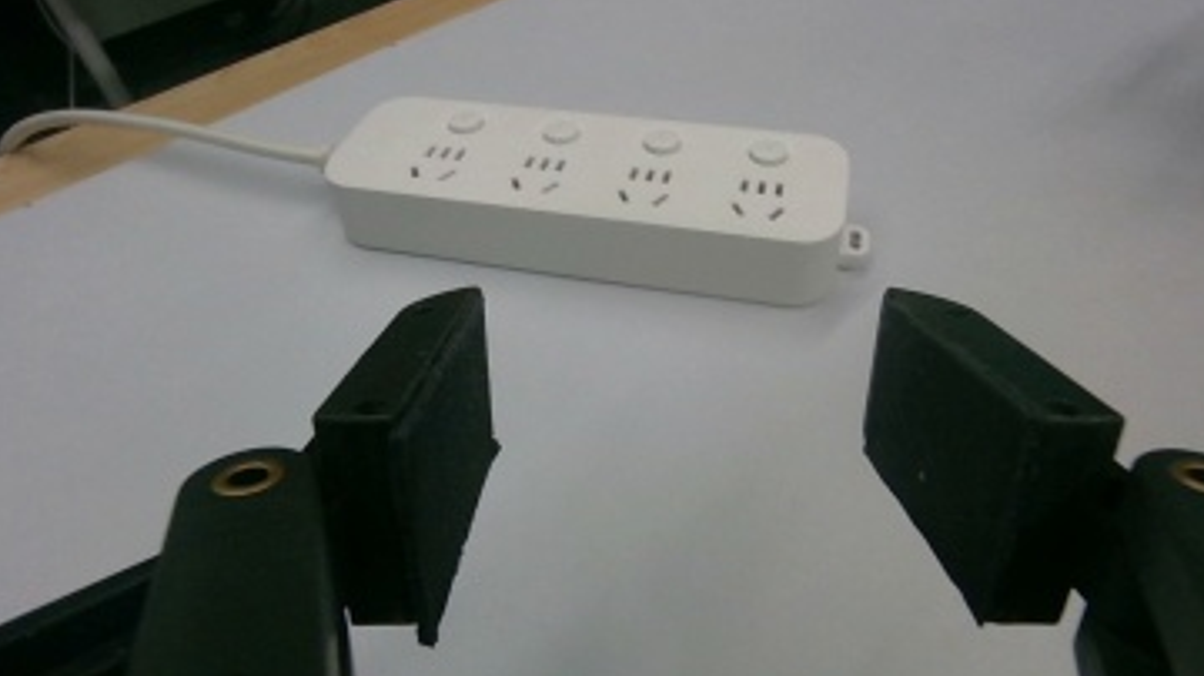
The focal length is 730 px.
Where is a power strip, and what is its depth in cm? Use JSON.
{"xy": [673, 205], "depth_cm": 26.5}
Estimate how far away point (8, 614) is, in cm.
20.7
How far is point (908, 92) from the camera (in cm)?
36.7
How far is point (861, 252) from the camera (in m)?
0.279
